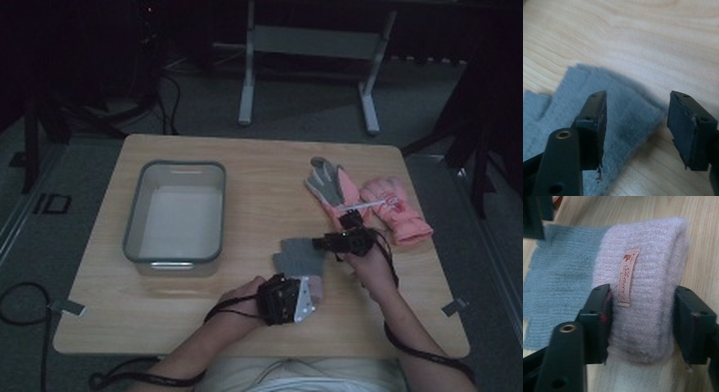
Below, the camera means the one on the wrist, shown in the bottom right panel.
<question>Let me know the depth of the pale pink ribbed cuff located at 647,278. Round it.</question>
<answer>9 centimeters.</answer>
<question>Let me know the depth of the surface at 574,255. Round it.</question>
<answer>16 centimeters.</answer>
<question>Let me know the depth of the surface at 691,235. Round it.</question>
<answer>12 centimeters.</answer>
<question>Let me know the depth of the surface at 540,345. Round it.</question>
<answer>13 centimeters.</answer>
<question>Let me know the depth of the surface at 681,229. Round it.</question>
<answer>10 centimeters.</answer>
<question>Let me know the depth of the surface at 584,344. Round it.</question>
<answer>7 centimeters.</answer>
